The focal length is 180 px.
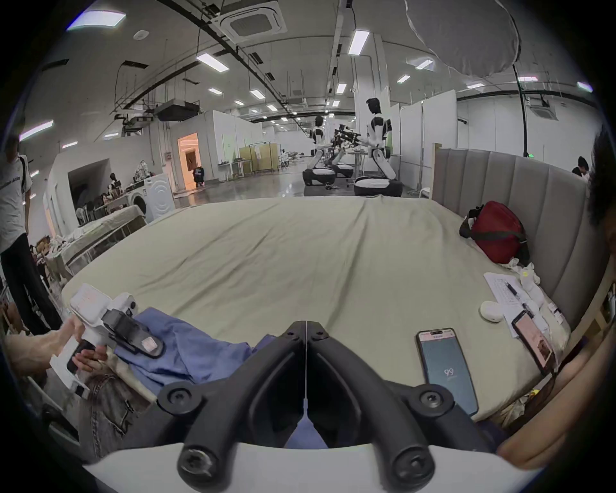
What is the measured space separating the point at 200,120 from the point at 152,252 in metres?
7.645

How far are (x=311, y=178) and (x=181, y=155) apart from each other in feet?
20.561

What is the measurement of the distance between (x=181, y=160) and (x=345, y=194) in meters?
7.093

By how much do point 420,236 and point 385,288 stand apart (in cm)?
32.6

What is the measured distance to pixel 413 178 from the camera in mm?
3070

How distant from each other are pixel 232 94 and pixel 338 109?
4.566 metres

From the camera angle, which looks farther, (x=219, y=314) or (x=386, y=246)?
(x=386, y=246)

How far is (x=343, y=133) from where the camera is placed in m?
2.051

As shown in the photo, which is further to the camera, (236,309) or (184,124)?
(184,124)

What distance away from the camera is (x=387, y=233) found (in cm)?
58.9

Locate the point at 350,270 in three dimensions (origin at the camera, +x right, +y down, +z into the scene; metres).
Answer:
(0.101, 0.057, 0.422)

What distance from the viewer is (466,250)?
0.451 metres

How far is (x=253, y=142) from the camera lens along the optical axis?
690.6cm

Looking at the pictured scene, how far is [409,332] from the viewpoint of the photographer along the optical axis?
25.6 cm

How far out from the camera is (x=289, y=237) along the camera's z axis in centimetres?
59.6

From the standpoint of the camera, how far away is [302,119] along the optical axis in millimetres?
6620

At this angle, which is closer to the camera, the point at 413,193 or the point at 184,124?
the point at 413,193

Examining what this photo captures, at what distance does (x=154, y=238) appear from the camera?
71.6 centimetres

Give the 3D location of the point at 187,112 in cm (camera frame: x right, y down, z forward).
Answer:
(-453.6, -504.6, 456.8)

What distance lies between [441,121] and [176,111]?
7660 mm

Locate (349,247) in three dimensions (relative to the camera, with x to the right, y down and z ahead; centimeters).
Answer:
(11.9, 0.2, 51.6)

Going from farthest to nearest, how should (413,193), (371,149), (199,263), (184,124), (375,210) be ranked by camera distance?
(184,124) > (413,193) > (371,149) > (375,210) > (199,263)

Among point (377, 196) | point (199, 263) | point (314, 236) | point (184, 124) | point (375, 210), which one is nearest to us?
point (199, 263)
